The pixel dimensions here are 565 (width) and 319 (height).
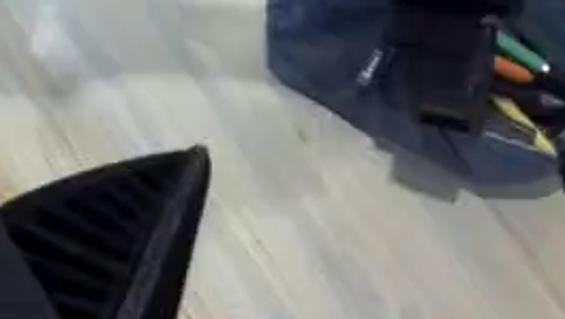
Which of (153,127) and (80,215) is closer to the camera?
(80,215)

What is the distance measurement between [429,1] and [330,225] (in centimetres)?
20.0

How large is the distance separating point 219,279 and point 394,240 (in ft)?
0.378

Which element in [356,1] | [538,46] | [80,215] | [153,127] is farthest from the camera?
[153,127]

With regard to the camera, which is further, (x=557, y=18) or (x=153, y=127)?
(x=153, y=127)

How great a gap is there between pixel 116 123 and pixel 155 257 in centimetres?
39.6

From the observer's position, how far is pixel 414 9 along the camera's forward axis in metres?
0.370

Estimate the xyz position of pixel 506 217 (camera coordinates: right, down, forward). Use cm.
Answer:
(15.1, 3.9, 52.0)

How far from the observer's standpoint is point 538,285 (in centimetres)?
51.0

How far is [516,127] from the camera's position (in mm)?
493

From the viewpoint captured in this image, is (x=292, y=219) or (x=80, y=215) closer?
(x=80, y=215)

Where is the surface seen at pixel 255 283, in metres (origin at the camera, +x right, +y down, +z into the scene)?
(-0.016, 0.078, 0.510)

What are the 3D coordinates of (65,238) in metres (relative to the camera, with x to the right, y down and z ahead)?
(-0.039, 0.014, 0.151)

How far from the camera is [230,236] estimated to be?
0.517 metres

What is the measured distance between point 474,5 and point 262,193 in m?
0.219

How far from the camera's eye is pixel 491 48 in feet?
1.209

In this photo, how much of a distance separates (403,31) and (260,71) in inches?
7.29

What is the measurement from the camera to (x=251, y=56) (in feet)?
1.784

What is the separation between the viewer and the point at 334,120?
53.4cm

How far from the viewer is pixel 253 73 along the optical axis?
54.1cm

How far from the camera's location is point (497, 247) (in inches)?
20.29

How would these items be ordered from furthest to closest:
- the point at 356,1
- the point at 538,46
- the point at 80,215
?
the point at 538,46 → the point at 356,1 → the point at 80,215

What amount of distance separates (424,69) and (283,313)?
8.15 inches
